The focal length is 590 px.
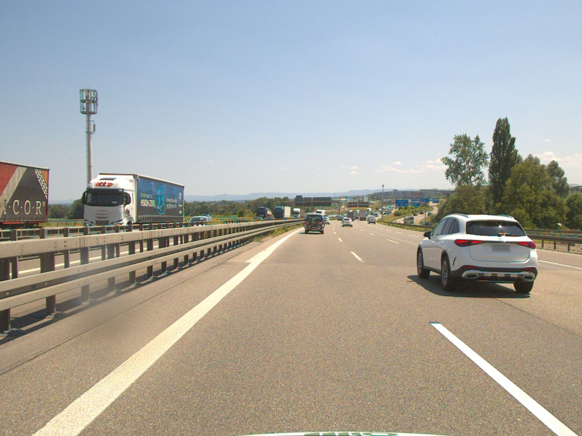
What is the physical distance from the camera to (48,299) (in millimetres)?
8842

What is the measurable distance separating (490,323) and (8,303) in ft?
21.2

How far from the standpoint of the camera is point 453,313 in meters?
9.47

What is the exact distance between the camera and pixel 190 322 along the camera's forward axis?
28.0 feet

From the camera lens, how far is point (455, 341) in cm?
730

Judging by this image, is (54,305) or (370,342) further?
(54,305)

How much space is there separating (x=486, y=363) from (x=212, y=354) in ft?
9.71

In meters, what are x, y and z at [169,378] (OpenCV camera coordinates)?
(-1.17, 1.48, 5.76)

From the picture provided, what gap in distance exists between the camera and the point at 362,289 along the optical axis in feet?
41.3

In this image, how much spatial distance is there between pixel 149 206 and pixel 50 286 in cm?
3571

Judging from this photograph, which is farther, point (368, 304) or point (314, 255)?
point (314, 255)

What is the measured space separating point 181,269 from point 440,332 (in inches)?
405

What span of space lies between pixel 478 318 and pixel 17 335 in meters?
6.53

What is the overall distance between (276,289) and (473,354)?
6.33 meters

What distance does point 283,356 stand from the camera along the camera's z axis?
652 cm

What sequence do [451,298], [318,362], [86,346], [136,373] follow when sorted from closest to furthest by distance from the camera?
1. [136,373]
2. [318,362]
3. [86,346]
4. [451,298]

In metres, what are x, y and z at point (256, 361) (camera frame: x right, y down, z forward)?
(-0.36, 1.44, 6.22)

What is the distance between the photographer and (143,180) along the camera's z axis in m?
41.5

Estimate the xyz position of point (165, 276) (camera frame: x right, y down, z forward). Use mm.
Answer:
(-3098, 1390, 14750)

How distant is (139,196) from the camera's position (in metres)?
40.8

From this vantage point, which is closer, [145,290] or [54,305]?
[54,305]

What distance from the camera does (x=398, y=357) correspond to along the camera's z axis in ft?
21.0

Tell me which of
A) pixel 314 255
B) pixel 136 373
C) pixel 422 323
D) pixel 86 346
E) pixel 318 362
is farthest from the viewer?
pixel 314 255
